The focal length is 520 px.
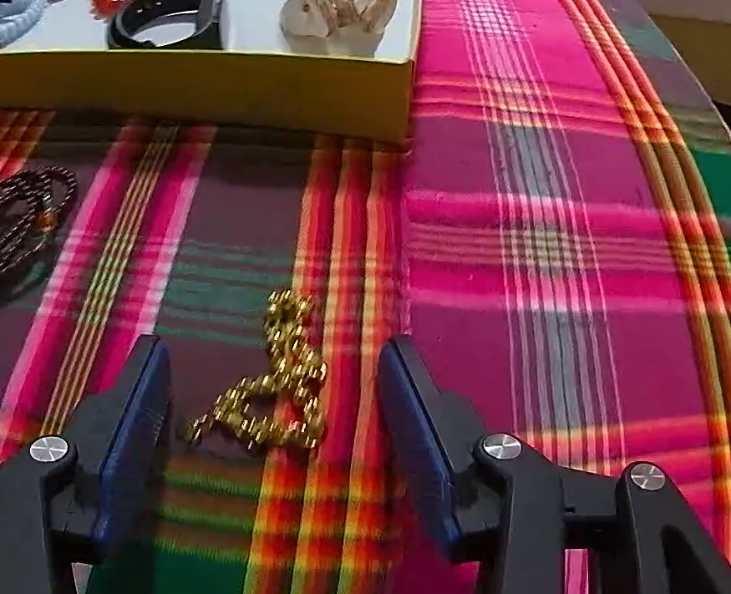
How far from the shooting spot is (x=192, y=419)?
0.399ft

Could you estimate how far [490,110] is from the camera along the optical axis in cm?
18.7

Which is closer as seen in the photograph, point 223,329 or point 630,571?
point 630,571

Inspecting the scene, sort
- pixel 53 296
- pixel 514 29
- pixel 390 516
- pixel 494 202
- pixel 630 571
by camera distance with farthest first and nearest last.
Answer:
pixel 514 29 → pixel 494 202 → pixel 53 296 → pixel 390 516 → pixel 630 571

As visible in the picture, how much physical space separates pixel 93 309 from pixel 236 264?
0.044 m

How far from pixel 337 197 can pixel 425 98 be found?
2.43 inches

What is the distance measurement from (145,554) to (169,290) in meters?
0.074

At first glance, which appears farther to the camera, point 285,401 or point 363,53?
point 363,53

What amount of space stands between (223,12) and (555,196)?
0.504 ft

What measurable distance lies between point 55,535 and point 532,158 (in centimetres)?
17.7

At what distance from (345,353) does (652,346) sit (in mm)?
93

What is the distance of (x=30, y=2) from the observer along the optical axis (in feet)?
0.696

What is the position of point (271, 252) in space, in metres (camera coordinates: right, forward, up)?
(-0.027, 0.149, 0.013)

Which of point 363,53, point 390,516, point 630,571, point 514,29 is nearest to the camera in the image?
point 630,571

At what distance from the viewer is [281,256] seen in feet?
0.485

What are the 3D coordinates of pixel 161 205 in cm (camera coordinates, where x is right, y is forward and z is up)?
(-6.5, 15.4, 2.9)

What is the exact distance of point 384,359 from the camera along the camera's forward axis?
0.117 m

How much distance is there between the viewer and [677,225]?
0.538 ft

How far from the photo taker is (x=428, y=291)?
145 millimetres

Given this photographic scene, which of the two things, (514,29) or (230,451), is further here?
(514,29)

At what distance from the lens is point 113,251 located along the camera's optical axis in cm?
14.5

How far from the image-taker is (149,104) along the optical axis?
0.548 feet

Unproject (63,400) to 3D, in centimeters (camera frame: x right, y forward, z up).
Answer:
(-7.9, 11.9, -3.1)
